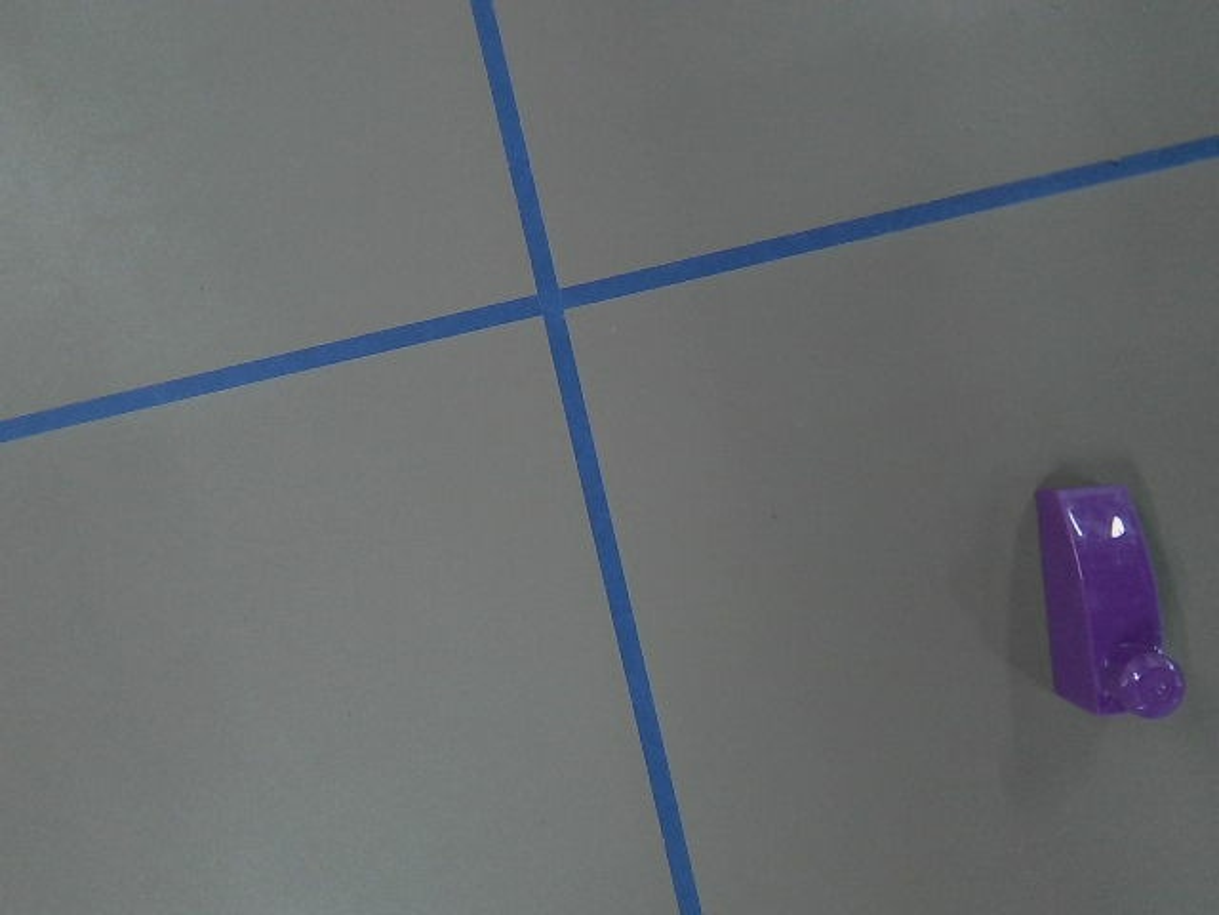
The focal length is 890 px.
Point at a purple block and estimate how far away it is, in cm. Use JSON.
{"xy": [1111, 662], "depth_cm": 36.5}
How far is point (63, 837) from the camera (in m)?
0.41
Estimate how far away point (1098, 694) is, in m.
0.37
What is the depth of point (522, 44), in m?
0.41
